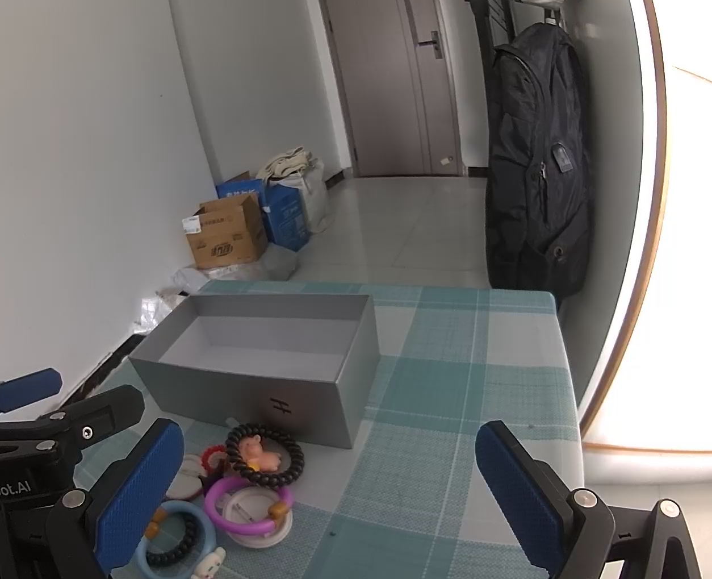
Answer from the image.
I want the one farther from the camera, pixel (319, 267) or pixel (310, 58). Pixel (310, 58)
Guess how far pixel (189, 280) is from the lens. Measure in m. A rough figure will do. 1.2 m
What distance separates pixel (231, 241) from the camera? Measure in m. A rough figure will do. 1.2 m
is pixel (392, 329) closer than 0.8 m to the camera
Answer yes or no. Yes
Of the two, pixel (133, 247) and pixel (223, 430), which is closest to the camera? Pixel (223, 430)
